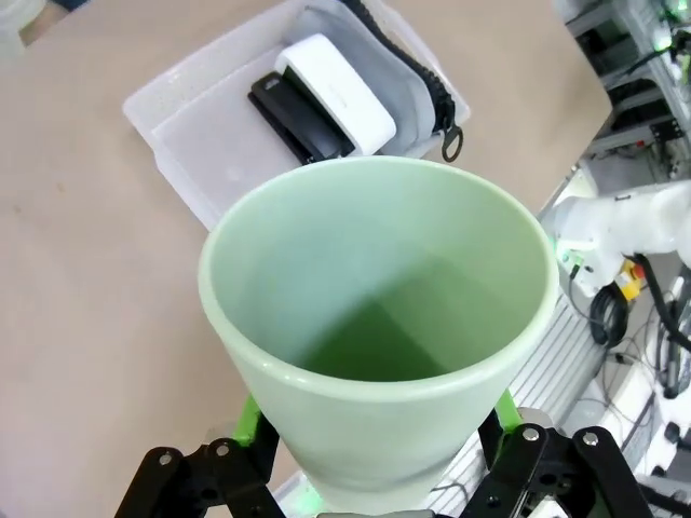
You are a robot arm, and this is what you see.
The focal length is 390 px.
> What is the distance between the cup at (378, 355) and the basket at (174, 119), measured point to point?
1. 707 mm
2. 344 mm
2
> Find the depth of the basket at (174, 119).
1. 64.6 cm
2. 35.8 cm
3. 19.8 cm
2
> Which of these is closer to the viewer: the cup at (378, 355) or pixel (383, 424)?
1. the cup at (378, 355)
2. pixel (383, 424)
2
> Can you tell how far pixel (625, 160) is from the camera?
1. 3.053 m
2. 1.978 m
2
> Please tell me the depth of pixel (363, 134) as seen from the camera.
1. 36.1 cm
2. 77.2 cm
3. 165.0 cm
1
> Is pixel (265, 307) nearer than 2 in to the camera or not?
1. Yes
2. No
2
